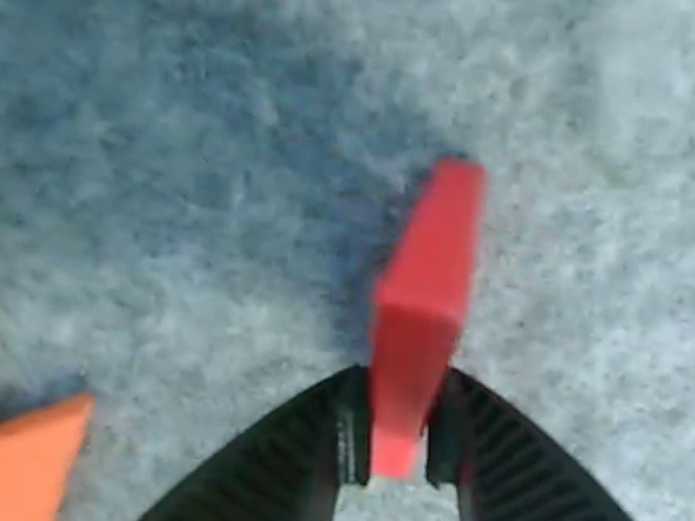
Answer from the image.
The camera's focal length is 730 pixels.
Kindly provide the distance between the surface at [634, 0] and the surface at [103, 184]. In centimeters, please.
Looks like 9.7 cm.
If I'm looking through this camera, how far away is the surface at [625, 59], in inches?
I'd say 4.7 in.
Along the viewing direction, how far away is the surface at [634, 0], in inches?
Looks like 4.5 in.
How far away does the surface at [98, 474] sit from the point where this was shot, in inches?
Roughly 6.4 in.
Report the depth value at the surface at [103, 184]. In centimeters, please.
Approximately 13.8 cm.
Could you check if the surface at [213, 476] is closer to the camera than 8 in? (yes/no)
yes
